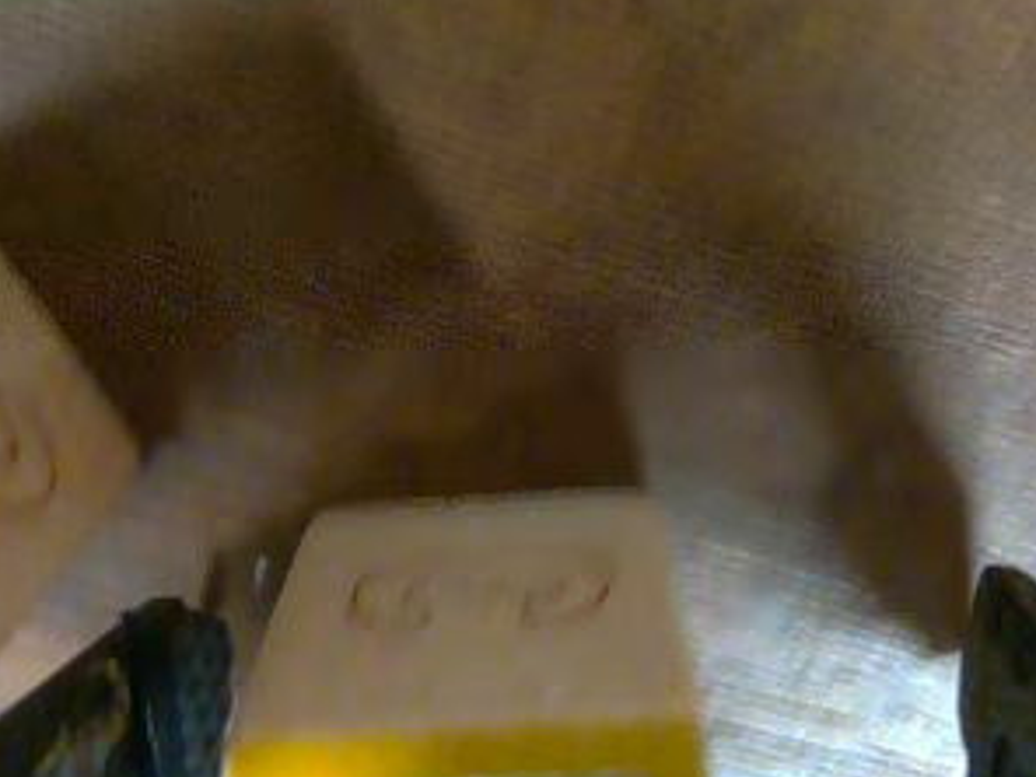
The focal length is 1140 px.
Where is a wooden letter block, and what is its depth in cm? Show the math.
Location: (463, 736)
Endpoints: (250, 687), (687, 687)
Span in the image = 687 - 250 = 437 px
Real span ≈ 2.8 cm
Depth = focal length · real span / span in the image = 1140 · 2.8 / 437 = 7.3 cm
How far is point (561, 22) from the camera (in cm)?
8.9
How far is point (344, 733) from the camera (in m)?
0.069
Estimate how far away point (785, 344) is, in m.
0.095
